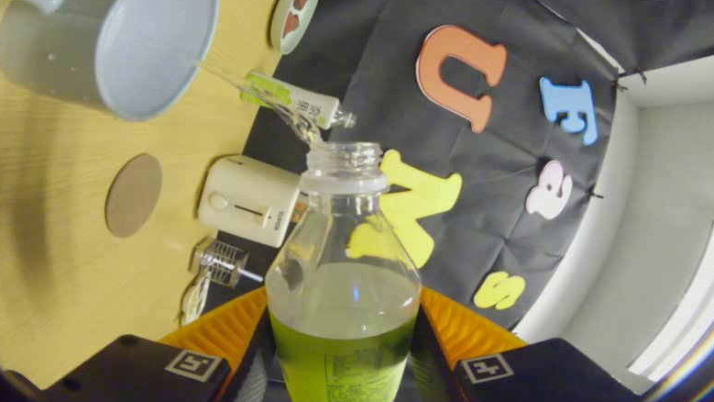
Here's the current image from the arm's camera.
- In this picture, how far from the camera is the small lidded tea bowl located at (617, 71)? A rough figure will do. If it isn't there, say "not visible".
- not visible
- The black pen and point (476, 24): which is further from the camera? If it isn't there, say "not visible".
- not visible
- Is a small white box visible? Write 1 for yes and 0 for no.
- 1
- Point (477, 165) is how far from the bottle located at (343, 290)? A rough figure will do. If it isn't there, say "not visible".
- Approximately 0.86m.
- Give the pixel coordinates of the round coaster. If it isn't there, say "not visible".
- (133, 195)
